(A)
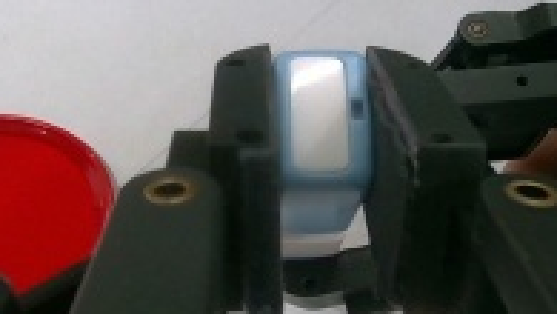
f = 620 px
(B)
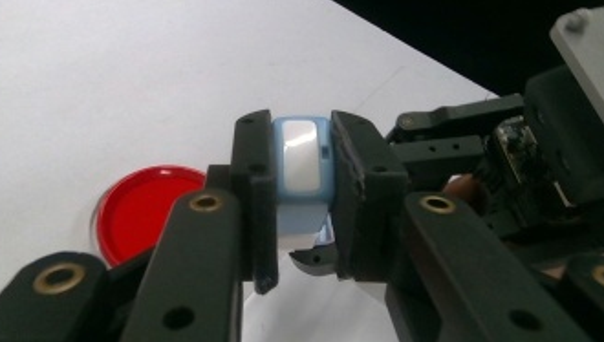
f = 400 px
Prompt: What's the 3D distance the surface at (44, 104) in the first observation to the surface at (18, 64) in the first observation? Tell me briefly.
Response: Somewhere around 24 mm.

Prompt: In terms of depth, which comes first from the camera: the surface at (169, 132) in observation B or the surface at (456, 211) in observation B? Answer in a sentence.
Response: It's the surface at (456, 211) in observation B.

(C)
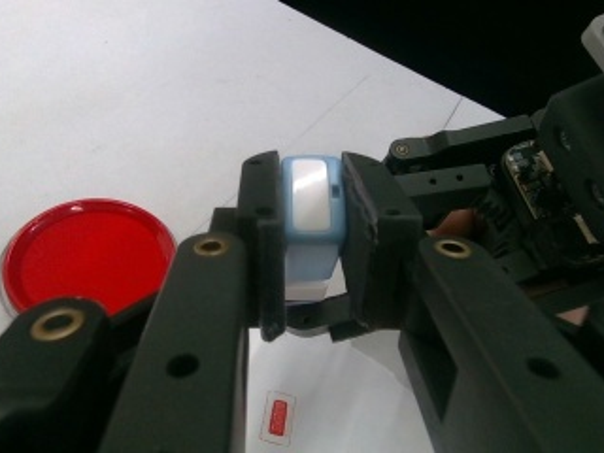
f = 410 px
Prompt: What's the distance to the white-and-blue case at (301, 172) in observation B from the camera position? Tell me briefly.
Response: 102 mm or so.

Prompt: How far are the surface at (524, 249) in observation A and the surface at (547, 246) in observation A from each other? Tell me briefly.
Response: Roughly 3 mm in a straight line.

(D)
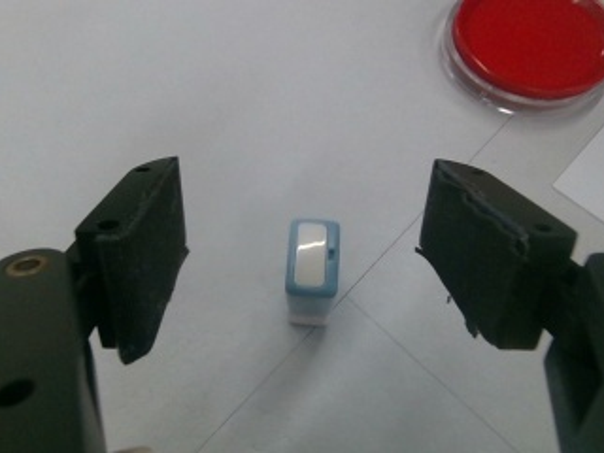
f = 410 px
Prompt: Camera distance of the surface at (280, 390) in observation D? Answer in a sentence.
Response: The camera is 155 mm from the surface at (280, 390) in observation D.

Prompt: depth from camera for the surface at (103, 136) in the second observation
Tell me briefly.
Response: 236 mm or so.

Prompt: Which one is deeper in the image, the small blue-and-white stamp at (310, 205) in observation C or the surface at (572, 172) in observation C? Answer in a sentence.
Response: The farther one is the surface at (572, 172) in observation C.

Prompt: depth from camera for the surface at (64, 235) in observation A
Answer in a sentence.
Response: I'd estimate 193 mm.

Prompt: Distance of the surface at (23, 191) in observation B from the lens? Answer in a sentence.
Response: The surface at (23, 191) in observation B sits about 195 mm away.

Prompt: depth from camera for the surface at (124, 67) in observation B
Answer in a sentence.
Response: It's 286 mm away.

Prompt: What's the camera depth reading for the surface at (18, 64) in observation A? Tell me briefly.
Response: 249 mm or so.

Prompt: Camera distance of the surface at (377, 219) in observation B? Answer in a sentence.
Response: Its depth is about 87 mm.

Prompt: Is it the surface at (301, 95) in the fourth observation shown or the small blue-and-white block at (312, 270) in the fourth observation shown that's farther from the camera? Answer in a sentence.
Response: The surface at (301, 95) in the fourth observation shown is more distant.

